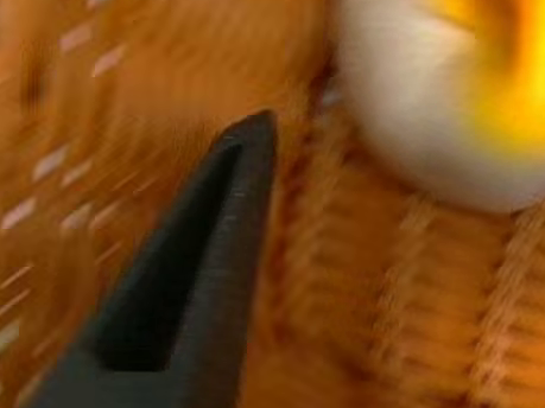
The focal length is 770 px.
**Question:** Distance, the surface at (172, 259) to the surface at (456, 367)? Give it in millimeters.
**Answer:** It's about 91 mm.

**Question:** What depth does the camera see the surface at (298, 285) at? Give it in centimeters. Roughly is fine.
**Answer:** 17 cm, roughly.

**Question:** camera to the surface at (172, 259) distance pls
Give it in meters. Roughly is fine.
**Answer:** 0.10 m from the camera.

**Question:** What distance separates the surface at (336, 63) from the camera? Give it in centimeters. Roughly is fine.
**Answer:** I'd say 17 cm.

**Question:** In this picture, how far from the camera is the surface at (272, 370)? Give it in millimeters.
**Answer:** Estimated at 165 mm.

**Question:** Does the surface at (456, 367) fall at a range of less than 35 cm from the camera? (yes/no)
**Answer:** yes

